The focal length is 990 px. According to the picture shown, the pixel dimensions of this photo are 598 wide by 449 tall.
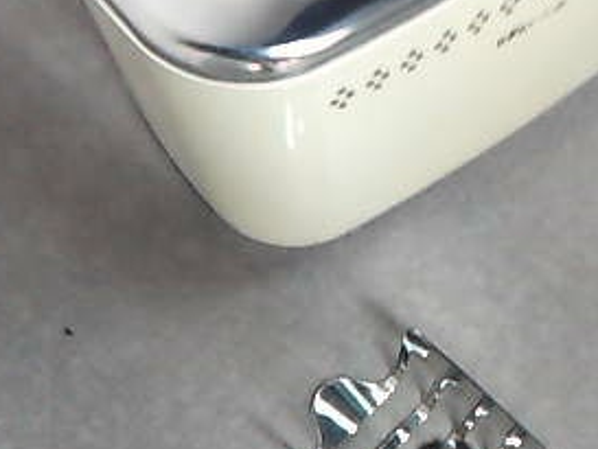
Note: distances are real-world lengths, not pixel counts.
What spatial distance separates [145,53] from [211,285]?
6.97 inches

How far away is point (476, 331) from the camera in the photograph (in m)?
0.444

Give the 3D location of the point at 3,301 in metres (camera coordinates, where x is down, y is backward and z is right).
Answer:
(0.035, -0.467, -0.130)

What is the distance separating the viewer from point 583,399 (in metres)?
0.430

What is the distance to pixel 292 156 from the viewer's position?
35.2 cm

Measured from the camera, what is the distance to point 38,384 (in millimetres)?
452

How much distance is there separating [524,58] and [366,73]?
0.309 feet

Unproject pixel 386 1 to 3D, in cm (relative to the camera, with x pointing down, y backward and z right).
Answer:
(-6.6, -29.5, 2.6)

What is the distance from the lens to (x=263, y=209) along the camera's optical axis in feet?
1.320

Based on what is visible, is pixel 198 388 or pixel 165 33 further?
pixel 198 388

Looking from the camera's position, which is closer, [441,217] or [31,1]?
[441,217]

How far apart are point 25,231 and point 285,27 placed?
0.752 ft

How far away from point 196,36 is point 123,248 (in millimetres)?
196

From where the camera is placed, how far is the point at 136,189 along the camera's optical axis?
48.0 cm

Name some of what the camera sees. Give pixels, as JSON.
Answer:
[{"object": "rack", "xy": [410, 430]}]

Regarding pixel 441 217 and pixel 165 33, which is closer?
pixel 165 33

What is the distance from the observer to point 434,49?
329 millimetres

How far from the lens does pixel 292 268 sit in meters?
0.461
